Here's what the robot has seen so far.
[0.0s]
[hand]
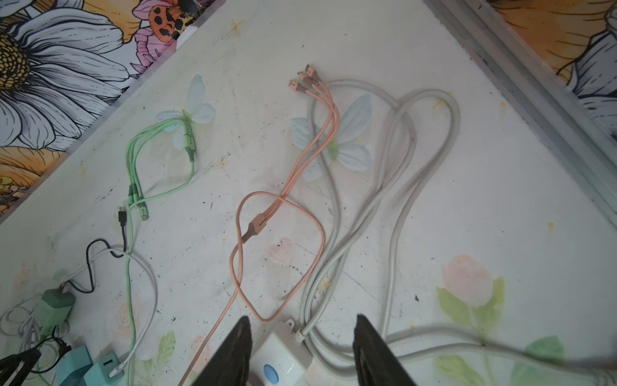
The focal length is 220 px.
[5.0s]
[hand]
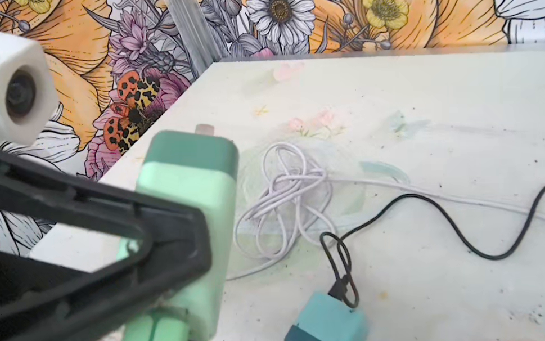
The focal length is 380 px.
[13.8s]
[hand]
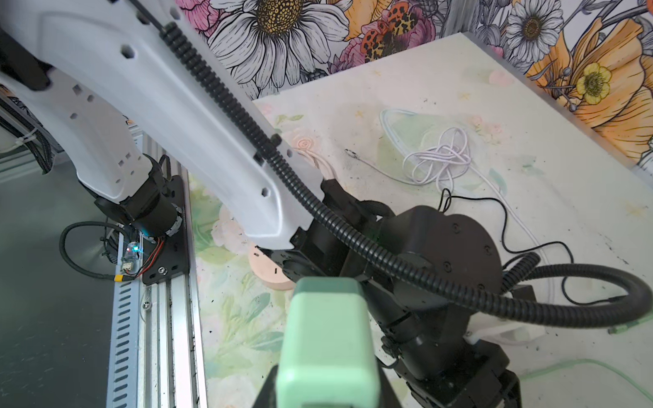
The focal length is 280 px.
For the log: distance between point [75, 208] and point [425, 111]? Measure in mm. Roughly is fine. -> 707 millimetres.
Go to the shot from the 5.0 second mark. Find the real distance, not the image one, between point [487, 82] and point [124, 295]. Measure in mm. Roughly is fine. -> 445 millimetres.
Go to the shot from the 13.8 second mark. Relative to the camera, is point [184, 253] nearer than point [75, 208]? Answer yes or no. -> Yes.
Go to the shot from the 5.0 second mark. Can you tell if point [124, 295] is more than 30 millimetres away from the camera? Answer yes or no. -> Yes.
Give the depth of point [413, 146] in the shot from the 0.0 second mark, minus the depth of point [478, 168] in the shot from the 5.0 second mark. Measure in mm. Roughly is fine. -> -124 millimetres.
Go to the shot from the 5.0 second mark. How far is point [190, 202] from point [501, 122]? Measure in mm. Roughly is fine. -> 372 millimetres.
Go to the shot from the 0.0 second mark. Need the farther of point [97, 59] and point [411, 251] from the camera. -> Point [97, 59].
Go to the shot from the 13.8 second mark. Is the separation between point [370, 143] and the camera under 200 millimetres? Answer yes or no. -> No.
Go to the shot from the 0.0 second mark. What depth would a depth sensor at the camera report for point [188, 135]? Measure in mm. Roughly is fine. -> 322 millimetres.
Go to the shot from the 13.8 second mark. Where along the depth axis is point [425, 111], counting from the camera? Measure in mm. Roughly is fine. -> 573 millimetres.
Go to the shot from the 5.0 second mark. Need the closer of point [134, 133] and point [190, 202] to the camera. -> Point [190, 202].
